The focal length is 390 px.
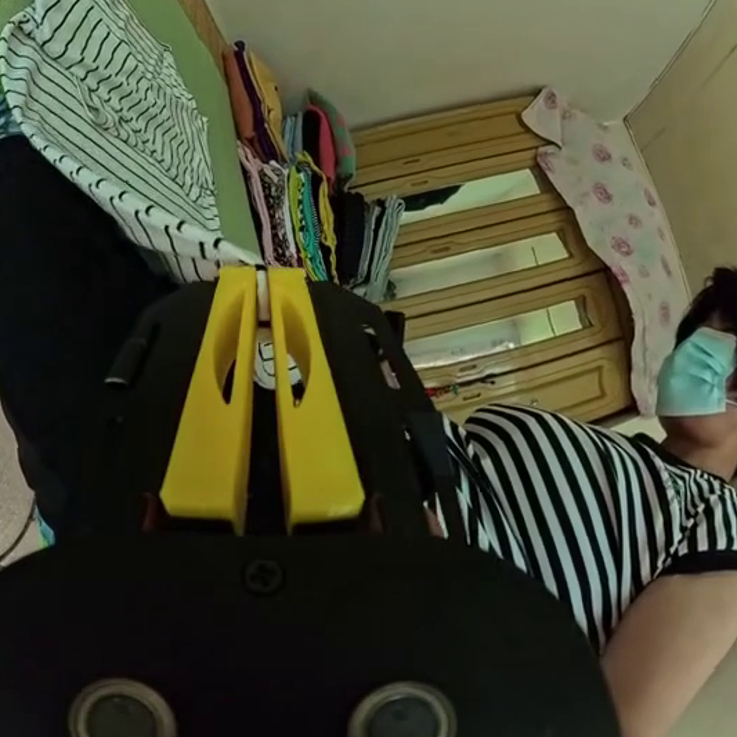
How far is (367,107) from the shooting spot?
2.673 m

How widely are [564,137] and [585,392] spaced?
2.107 meters

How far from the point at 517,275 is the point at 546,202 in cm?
68.8

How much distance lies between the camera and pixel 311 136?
7.413 ft

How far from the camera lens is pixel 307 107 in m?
2.358

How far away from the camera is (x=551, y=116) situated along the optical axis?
9.290ft

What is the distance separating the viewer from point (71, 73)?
0.410 meters

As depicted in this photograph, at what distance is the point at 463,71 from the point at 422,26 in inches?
26.55

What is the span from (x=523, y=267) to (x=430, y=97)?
61.85 inches

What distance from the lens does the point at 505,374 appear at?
3051mm

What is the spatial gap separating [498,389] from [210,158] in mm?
2608

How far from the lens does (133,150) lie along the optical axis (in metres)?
0.644

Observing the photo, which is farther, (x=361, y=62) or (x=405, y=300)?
(x=405, y=300)

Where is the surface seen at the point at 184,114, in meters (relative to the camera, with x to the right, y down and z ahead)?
(-0.537, -0.774, 0.923)

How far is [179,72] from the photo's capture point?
3.034 ft

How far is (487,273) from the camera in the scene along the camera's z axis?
10.097 ft

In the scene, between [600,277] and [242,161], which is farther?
[600,277]

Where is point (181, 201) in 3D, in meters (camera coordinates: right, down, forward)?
(-0.479, -0.431, 0.867)

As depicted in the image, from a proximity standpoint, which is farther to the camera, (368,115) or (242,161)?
(368,115)

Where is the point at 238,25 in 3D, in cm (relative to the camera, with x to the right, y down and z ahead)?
(-62.6, -191.5, 153.5)

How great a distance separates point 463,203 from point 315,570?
11.069 ft
